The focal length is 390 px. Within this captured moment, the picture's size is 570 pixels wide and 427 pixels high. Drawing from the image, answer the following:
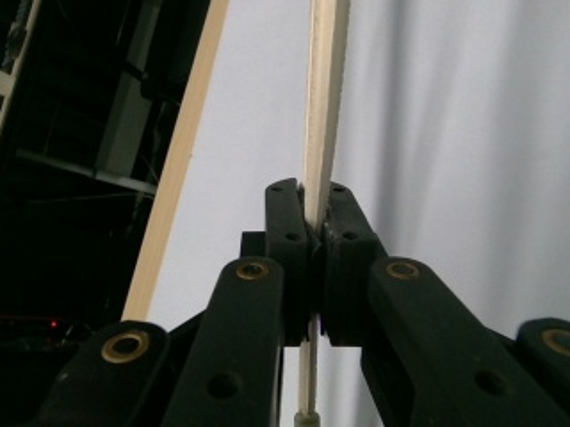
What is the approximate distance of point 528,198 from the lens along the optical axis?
0.143 m

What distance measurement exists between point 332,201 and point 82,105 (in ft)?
5.575

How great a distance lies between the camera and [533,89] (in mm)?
149

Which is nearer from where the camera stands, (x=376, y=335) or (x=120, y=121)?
(x=376, y=335)

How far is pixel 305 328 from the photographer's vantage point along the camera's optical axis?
0.291 feet

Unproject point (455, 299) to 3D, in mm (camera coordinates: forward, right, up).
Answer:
(67, 30, -15)

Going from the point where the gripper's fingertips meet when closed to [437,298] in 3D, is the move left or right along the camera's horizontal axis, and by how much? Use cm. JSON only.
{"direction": "right", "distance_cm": 1.9}

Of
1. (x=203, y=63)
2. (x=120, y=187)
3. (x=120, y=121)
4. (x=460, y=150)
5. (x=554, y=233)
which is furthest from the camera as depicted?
(x=120, y=187)

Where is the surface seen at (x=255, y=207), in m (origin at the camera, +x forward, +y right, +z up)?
(0.263, -0.020, 0.004)

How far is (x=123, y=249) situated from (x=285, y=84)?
1.659 metres

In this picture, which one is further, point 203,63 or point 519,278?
point 203,63

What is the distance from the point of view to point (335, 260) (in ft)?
0.271

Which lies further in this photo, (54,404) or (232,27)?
(232,27)

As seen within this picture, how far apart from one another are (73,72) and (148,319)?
1.507 m

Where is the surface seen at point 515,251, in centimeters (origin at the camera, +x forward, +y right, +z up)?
(14.2, 8.5, -1.4)

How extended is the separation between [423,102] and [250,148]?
0.441 feet

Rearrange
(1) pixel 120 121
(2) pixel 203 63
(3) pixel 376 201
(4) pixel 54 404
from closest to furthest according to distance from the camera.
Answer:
(4) pixel 54 404, (3) pixel 376 201, (2) pixel 203 63, (1) pixel 120 121

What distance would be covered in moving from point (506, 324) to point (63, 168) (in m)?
1.637

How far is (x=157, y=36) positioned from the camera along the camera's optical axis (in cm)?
113.8

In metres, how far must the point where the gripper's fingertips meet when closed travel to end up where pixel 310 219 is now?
0.020

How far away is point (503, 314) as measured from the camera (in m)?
0.141

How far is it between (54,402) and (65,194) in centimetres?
171.5

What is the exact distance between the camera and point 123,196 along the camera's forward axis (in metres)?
1.704

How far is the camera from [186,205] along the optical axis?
0.339 metres

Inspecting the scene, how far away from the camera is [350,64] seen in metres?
0.226

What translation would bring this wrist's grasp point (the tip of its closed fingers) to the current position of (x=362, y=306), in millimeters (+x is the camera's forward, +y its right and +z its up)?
(-29, 9, -13)

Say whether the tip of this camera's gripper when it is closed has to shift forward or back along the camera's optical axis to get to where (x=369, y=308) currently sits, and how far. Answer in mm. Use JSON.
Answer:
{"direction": "back", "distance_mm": 31}
